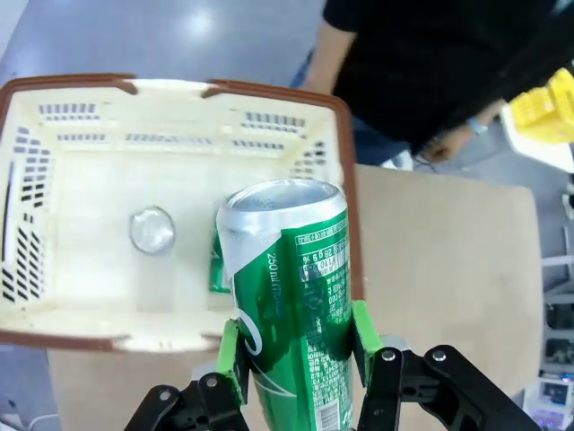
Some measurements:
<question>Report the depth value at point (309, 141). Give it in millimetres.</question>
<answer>400 millimetres</answer>
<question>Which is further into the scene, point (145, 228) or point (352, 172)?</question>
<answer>point (145, 228)</answer>
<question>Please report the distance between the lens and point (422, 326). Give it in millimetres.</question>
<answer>595 millimetres</answer>
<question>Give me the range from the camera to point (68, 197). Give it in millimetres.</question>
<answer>398 millimetres</answer>
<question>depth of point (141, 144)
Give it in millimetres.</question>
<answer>413 millimetres</answer>
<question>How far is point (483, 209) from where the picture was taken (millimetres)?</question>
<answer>724 millimetres</answer>
